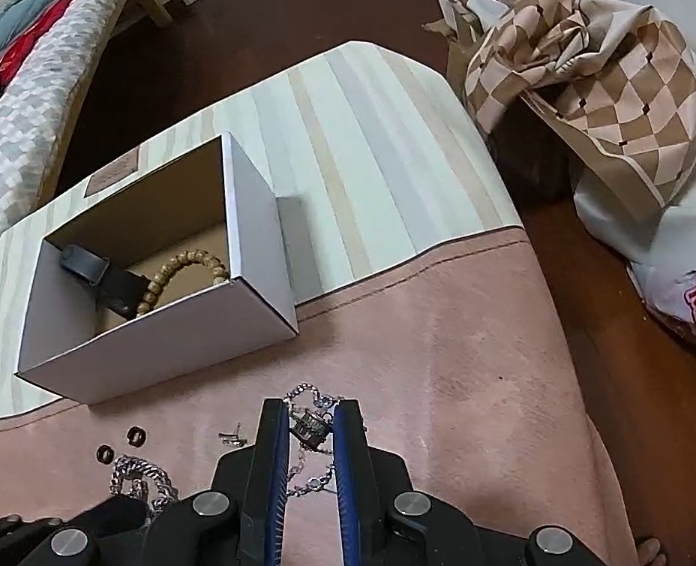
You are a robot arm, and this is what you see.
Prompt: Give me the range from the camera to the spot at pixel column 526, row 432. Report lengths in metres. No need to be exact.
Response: It's roughly 0.20 m from the lens.

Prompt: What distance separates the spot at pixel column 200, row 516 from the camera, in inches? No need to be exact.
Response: 3 in, roughly.

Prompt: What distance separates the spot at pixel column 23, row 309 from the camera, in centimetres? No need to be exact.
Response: Around 39 cm.

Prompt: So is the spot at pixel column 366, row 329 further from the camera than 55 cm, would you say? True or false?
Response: false

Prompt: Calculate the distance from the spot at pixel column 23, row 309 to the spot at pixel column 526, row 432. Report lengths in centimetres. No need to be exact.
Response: 46 cm or so.

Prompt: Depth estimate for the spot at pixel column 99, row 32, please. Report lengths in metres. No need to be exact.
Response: Around 1.04 m.

